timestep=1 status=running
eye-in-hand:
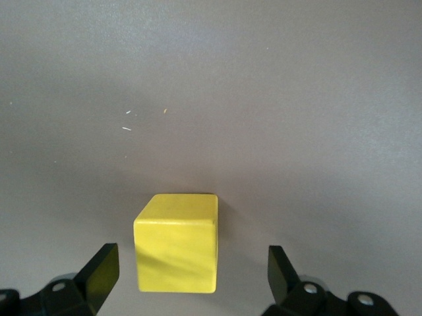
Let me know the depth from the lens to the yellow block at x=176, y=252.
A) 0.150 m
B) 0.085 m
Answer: A
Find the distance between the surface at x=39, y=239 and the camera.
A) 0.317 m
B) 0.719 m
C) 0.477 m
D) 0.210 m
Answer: D
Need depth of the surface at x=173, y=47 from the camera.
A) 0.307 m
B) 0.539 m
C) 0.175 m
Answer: C
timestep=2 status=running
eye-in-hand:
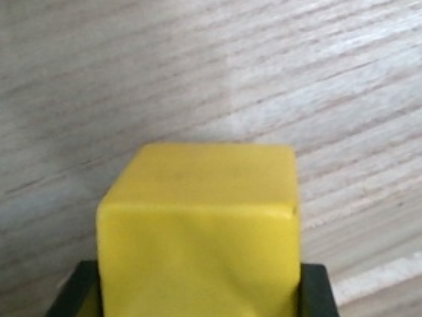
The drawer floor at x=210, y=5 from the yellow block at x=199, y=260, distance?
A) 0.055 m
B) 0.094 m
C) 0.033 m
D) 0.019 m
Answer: B
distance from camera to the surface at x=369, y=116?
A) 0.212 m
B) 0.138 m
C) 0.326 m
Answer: A
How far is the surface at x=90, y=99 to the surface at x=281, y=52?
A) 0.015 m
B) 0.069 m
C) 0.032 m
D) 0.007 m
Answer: B
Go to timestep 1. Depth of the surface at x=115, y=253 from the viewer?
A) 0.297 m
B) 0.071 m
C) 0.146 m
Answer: C
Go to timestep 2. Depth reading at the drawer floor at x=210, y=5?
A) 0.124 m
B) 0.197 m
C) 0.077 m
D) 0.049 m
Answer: B
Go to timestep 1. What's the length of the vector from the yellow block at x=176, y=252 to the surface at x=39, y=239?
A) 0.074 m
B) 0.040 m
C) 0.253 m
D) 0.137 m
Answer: D
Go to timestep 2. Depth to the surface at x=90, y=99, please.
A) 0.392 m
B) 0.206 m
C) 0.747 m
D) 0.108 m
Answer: B
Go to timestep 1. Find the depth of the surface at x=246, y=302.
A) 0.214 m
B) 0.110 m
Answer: A
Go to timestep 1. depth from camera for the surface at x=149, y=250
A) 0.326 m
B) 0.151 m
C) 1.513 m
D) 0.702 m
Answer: B
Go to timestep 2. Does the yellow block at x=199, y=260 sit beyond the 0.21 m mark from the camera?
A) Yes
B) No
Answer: B
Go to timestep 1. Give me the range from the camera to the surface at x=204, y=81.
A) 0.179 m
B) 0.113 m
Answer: A
